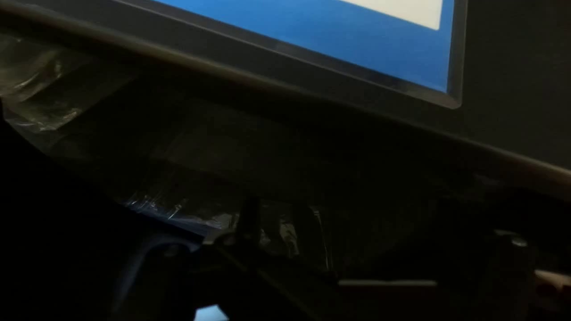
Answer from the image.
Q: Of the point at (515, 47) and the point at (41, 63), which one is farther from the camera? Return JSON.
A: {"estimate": "point at (41, 63)"}
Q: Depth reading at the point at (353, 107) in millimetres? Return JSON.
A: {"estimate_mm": 137}
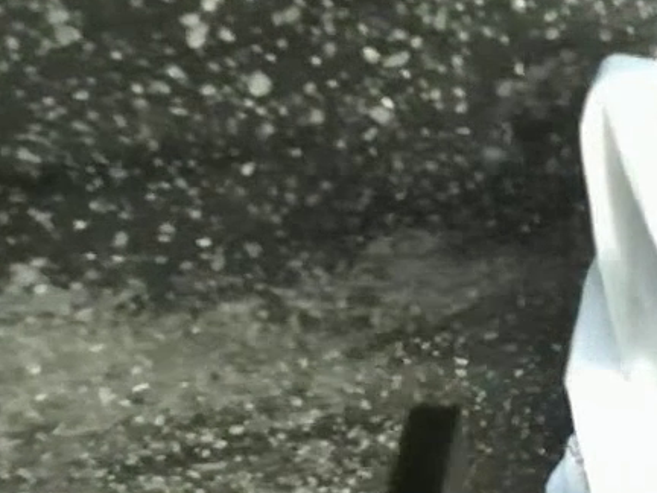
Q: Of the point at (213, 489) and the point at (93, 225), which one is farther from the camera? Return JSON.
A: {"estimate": "point at (213, 489)"}
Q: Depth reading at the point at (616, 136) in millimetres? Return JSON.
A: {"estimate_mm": 177}
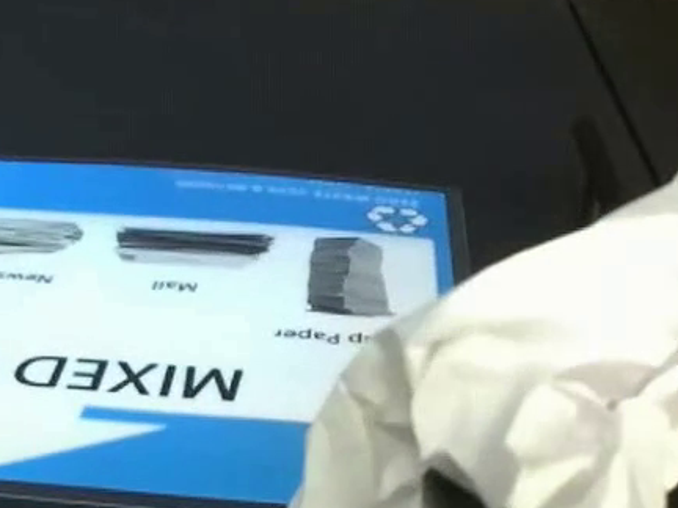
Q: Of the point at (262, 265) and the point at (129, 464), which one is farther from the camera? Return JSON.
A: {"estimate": "point at (262, 265)"}
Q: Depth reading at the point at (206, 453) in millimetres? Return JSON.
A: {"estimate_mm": 326}
